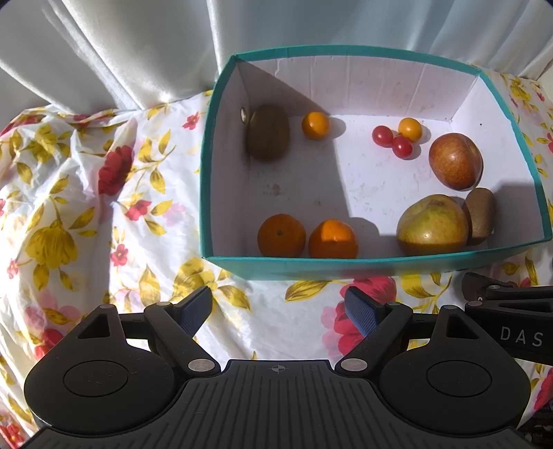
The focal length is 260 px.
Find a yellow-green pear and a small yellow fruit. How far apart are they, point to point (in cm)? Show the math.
Yellow-green pear: pixel (432, 225), depth ≈ 18.4 cm
Small yellow fruit: pixel (315, 125), depth ≈ 27.0 cm
Offset across the image ≈ 13.9 cm
Depth offset = 27.0 - 18.4 = 8.6 cm
Distance = sqrt(offset across the image^2 + depth offset^2) = sqrt(13.9^2 + 8.6^2) = 16.3 cm
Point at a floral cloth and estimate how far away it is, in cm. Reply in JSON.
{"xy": [104, 207], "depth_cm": 30.0}
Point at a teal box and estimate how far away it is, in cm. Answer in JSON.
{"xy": [346, 264], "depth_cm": 14.9}
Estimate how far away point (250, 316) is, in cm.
24.1
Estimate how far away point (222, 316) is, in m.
0.244
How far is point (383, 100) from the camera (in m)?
0.269
